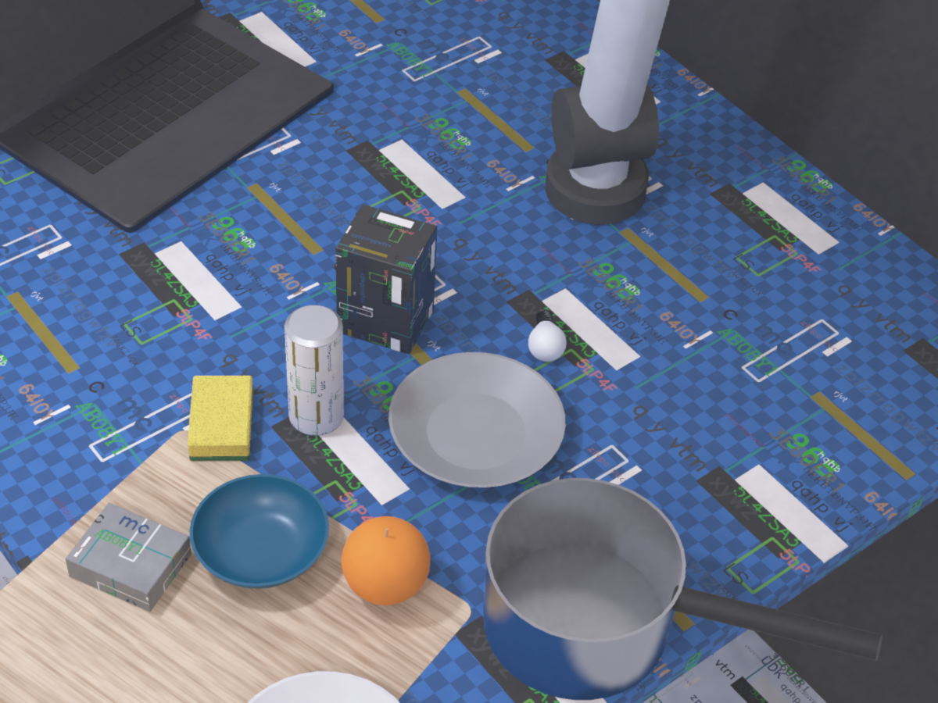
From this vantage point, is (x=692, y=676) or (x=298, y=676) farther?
(x=692, y=676)

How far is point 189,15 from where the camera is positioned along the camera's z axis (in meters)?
2.062

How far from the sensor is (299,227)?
1.839m

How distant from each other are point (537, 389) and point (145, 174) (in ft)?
1.700

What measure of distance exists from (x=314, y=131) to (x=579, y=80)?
328 millimetres

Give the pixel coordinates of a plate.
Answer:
(477, 419)

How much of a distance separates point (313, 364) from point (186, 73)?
57.3 cm

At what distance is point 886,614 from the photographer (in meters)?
2.217

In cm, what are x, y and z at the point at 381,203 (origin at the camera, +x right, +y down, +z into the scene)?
(-9.7, -16.3, 187.1)

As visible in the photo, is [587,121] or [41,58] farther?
[41,58]

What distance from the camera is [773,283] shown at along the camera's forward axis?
181.5 cm

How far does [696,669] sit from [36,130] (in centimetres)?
120.9

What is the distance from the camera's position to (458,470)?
161.4 centimetres

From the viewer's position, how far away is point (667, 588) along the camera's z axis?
1505 millimetres

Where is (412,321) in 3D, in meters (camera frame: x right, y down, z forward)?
(-0.056, -0.030, 1.692)

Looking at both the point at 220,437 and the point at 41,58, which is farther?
the point at 41,58

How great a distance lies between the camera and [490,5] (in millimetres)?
2126

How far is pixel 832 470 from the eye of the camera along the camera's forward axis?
1.645m

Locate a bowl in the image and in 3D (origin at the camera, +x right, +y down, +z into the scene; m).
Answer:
(259, 530), at (-0.192, 0.164, 1.560)
